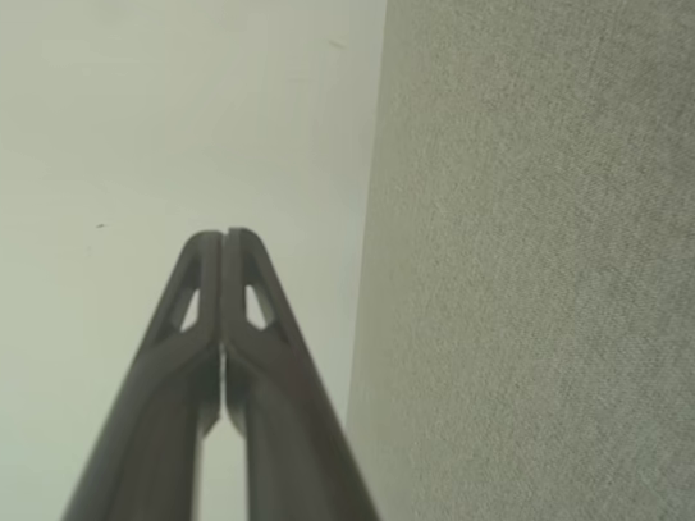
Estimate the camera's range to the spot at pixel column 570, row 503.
It's roughly 246 millimeters from the lens.
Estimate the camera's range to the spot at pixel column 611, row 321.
It's roughly 218 millimeters from the lens.
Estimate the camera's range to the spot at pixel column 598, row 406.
It's roughly 227 millimeters from the lens.
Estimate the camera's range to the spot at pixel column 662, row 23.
It's roughly 187 millimeters from the lens.
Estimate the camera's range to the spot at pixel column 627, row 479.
It's roughly 215 millimeters from the lens.
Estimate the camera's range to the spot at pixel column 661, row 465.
It's roughly 201 millimeters from the lens.
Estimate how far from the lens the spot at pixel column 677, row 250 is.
The camera is 189 millimeters from the spot at pixel column 677, row 250.
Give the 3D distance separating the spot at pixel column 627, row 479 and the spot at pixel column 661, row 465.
They're about 17 millimeters apart.
